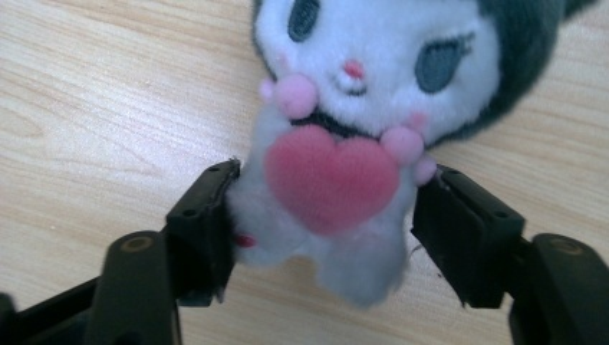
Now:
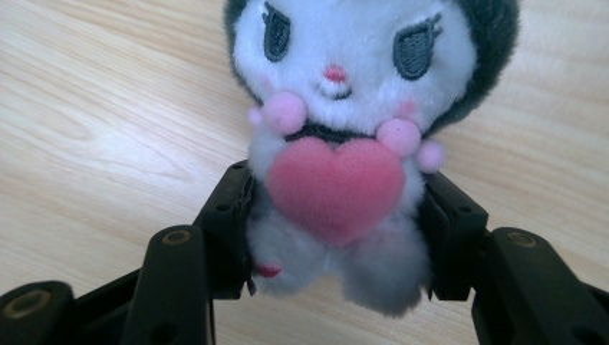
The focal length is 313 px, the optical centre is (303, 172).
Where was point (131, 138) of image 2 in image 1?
[89, 132]
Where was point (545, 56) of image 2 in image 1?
out of view
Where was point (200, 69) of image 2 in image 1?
[158, 40]
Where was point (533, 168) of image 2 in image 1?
[587, 133]
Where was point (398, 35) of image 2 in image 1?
moved
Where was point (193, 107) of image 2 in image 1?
[155, 88]
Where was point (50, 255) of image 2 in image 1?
[22, 268]
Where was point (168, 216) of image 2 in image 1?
[144, 218]
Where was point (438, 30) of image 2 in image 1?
moved
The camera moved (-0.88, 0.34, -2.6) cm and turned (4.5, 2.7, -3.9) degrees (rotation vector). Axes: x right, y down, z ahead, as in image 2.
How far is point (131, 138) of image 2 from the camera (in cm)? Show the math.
Match in image 1: (89, 132)
Lens distortion: small
Corrected for the turn = (89, 132) rotated by (-4.5, -2.7, 3.9) degrees = (71, 141)
Disparity in x = 71 - 131 = -60 px
Pixels from centre = 71 - 303 = -232 px
Depth = (focal length * move right - pixels from centre * move ahead) / disparity = (313 * (-0.88) - (-232) * (-2.6)) / (-60) = (-275.44 - 603.2) / (-60) = -878.64 / (-60) = 14.6 cm
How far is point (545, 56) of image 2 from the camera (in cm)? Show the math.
Match in image 1: out of view, so can't triangulate
Estimated depth: about 13.5 cm
